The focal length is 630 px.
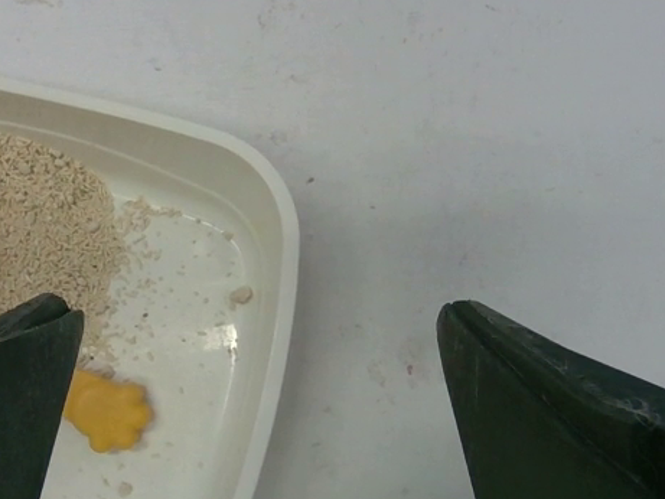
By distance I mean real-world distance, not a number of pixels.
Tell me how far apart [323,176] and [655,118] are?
0.218 m

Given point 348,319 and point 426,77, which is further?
point 426,77

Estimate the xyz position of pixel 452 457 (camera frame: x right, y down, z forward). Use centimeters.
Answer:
(6.6, 11.6, 36.1)

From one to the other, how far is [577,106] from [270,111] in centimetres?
20.0

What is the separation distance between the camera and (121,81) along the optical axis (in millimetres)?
411

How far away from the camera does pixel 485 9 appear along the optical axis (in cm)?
43.8

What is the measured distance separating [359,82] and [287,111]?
0.052 meters

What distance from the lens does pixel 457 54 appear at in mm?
427

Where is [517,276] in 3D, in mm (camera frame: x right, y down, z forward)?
(110, 16, 390)

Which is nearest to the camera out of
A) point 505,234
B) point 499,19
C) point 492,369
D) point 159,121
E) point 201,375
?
point 492,369

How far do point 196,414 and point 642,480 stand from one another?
0.311 meters

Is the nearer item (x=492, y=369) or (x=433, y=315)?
(x=492, y=369)

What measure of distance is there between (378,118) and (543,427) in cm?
33.3

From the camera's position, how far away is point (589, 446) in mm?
87

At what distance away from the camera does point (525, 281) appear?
390 millimetres

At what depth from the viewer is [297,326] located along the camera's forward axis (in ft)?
1.227

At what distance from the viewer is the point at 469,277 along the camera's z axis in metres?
0.389

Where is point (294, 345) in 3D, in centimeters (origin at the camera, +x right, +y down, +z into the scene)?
(-2.3, 5.6, 37.1)

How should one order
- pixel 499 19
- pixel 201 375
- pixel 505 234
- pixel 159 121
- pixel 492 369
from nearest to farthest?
pixel 492 369 < pixel 159 121 < pixel 201 375 < pixel 505 234 < pixel 499 19

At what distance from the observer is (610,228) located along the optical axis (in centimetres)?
40.1

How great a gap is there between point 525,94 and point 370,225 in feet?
0.453

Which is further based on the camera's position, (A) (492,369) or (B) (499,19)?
(B) (499,19)

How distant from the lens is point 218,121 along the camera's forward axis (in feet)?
1.333
